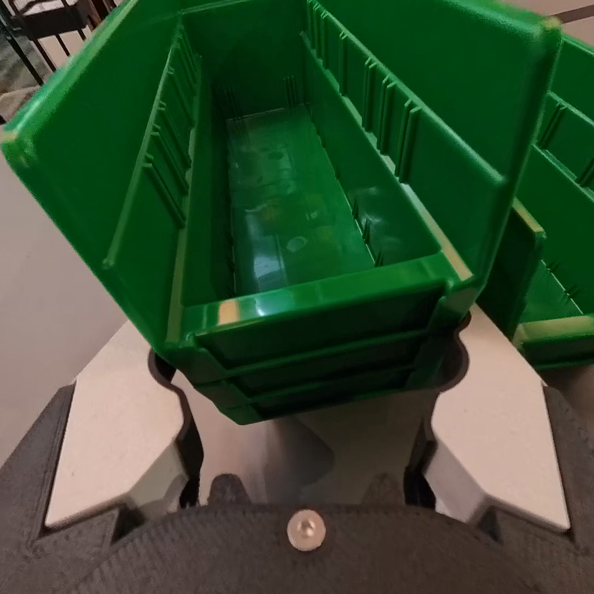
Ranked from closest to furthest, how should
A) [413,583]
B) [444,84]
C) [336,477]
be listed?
1. [413,583]
2. [444,84]
3. [336,477]

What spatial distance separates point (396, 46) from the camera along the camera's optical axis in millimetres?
117

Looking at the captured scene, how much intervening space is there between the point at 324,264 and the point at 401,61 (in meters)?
0.097

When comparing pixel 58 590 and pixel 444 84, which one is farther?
pixel 444 84

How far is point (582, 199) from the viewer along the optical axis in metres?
0.181

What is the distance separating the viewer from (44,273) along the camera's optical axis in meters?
0.315

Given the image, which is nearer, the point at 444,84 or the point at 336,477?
the point at 444,84

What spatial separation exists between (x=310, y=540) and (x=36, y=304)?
340mm

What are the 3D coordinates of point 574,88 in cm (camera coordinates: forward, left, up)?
(19.1, -17.2, 12.8)

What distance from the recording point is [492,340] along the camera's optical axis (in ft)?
0.307

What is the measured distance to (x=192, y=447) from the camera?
72 mm

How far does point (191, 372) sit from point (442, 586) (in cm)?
8.2

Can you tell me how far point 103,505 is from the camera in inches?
2.16

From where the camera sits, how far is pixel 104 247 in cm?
7.5

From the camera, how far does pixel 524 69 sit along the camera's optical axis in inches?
2.50

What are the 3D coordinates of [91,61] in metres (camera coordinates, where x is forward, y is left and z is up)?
(0.094, 0.058, 0.066)

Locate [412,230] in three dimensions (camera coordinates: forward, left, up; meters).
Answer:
(0.118, -0.045, 0.025)

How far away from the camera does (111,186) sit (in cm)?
8.5

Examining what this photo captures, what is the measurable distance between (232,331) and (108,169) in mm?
54

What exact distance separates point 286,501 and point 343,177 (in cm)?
20.3

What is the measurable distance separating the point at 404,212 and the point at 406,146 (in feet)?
0.080

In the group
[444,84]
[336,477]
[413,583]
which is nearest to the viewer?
[413,583]
